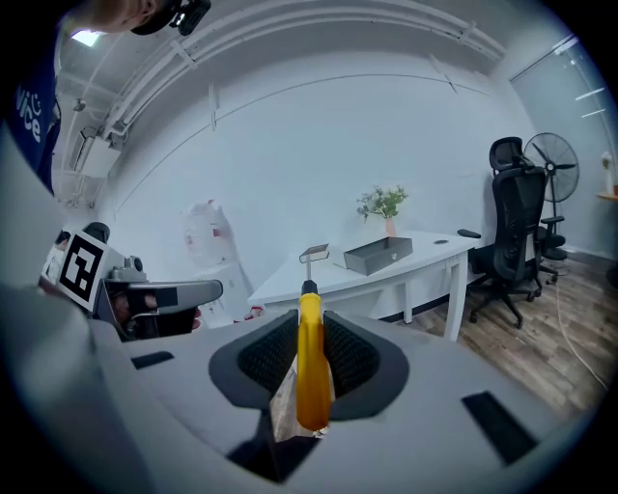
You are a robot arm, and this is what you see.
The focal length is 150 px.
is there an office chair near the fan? yes, a black office chair is right by the fan.
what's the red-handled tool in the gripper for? the handle's yellow, not red, and its use isn't clear.
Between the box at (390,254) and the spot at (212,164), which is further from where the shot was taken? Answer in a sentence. From the camera's viewpoint, the farther of the spot at (212,164) and the box at (390,254) is the spot at (212,164).
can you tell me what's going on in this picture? a gripper is holding a yellow-handled tool in a white-walled room, with a white table carrying a grey tray and a plant, and a black chair and a fan off to the right.
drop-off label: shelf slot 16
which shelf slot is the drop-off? the drop-off is shelf slot 16.
